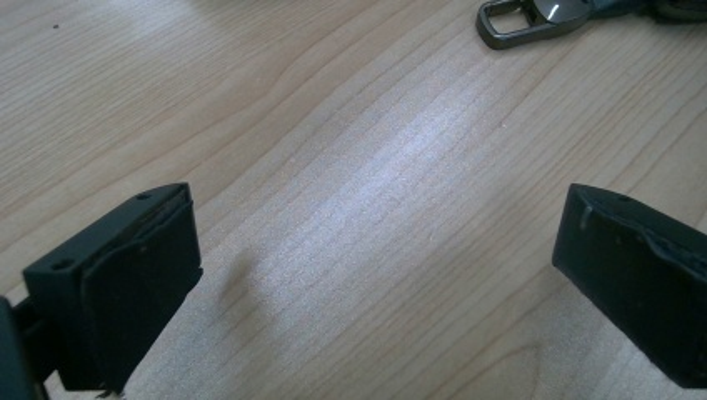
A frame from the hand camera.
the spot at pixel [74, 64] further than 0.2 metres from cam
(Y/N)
N
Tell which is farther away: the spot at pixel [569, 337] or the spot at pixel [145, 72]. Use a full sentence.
Between the spot at pixel [569, 337] and the spot at pixel [145, 72], the more distant from the lens is the spot at pixel [145, 72].
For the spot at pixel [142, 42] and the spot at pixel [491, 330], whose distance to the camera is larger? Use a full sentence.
Checking the spot at pixel [142, 42] against the spot at pixel [491, 330], the farther from the camera turns out to be the spot at pixel [142, 42].
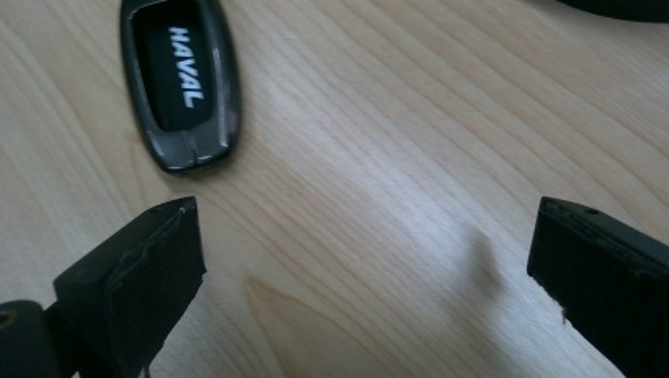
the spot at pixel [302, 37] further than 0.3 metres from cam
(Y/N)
N
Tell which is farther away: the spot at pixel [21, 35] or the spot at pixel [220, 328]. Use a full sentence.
Between the spot at pixel [21, 35] and the spot at pixel [220, 328], the more distant from the lens is the spot at pixel [21, 35].
